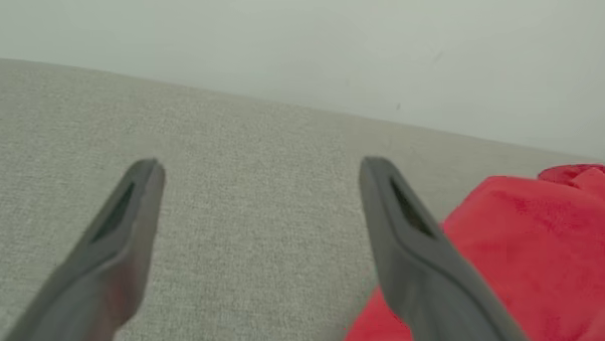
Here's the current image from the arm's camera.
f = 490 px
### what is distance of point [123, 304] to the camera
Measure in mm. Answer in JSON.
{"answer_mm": 83}

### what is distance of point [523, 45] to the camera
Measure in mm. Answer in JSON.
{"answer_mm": 737}

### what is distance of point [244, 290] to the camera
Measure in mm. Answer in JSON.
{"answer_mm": 250}

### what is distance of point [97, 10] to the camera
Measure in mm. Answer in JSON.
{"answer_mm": 627}

